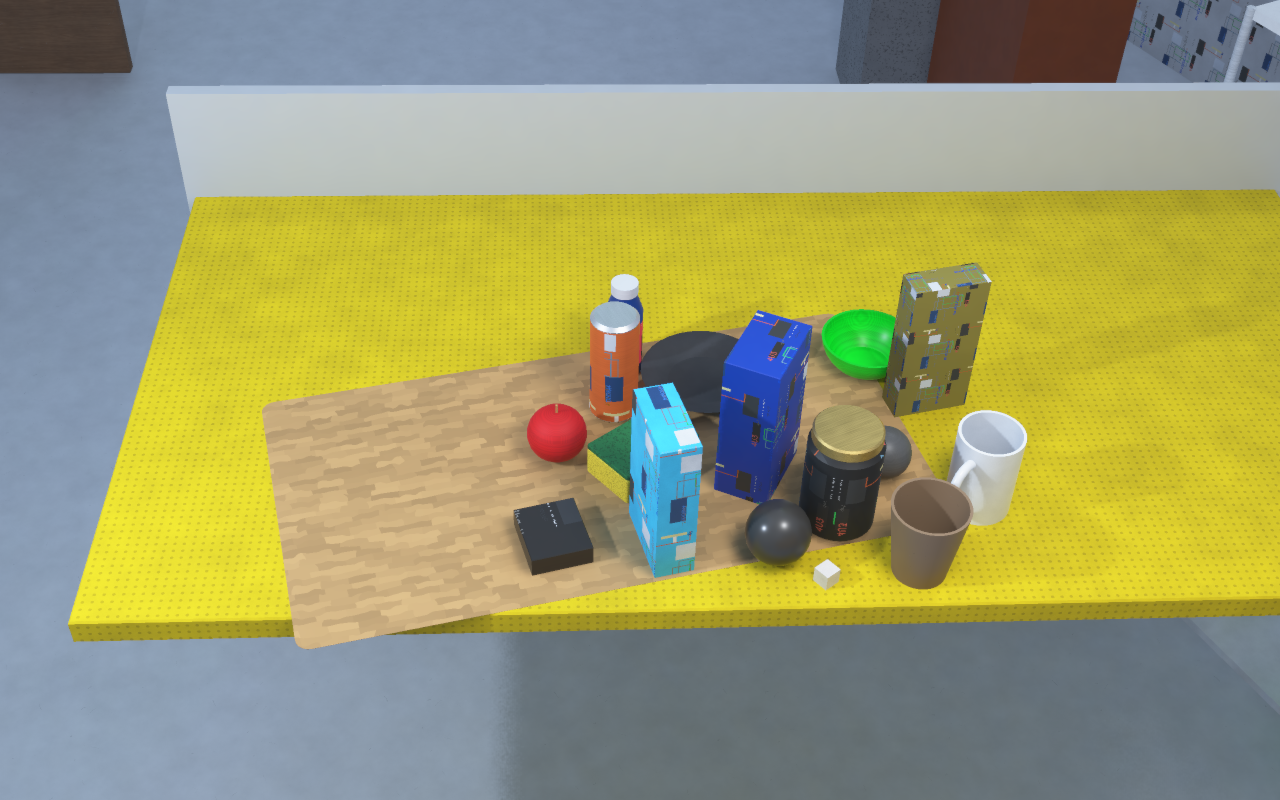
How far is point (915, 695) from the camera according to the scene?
246.4 centimetres

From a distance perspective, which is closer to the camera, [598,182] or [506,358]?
[506,358]

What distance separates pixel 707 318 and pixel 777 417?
33.9 centimetres

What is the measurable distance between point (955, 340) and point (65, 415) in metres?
1.910

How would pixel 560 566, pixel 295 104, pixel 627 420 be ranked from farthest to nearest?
pixel 295 104, pixel 627 420, pixel 560 566

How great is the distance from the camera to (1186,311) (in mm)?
1863

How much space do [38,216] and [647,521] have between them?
2376 mm

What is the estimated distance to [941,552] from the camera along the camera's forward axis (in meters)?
1.469

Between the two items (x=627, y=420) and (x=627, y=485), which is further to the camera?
(x=627, y=420)

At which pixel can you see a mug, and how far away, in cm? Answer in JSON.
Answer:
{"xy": [986, 469], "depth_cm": 153.1}

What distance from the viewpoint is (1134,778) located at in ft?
7.728

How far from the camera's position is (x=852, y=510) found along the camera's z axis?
1.525 metres

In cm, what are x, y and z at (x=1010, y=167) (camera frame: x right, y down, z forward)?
(49.0, -30.8, 202.6)

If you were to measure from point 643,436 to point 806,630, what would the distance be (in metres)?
1.187

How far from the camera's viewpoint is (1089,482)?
1.635 meters

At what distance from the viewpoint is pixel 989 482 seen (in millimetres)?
1542

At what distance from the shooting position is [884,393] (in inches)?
67.73

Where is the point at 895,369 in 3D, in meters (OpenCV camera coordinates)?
(0.280, -0.033, 1.678)
